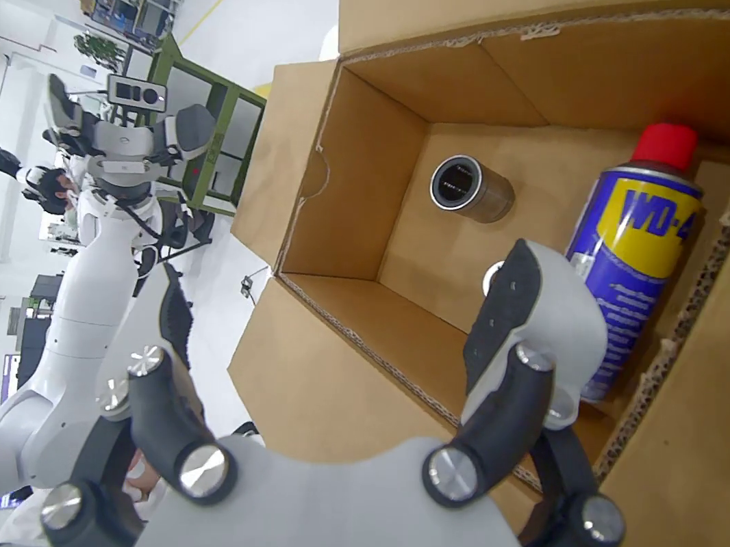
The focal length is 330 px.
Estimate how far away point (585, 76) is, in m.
0.198
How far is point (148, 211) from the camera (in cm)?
41.8
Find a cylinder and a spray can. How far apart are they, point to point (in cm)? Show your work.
Cylinder: at (470, 189), depth ≈ 28.3 cm
Spray can: at (634, 243), depth ≈ 19.3 cm
Offset in the image plane ≈ 8.7 cm
Depth offset = 28.3 - 19.3 = 9.0 cm
Distance = √(offset in the image plane² + depth offset²) = √(8.7² + 9.0²) = 12.5 cm
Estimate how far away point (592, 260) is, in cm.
21.1
